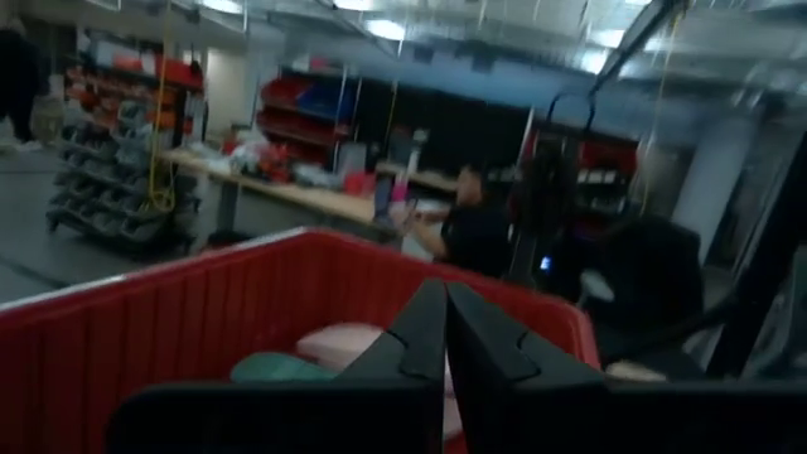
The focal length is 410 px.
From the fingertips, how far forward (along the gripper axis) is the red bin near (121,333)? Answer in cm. 21.8
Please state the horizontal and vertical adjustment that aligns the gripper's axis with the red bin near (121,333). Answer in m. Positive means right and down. [-0.271, 0.159]
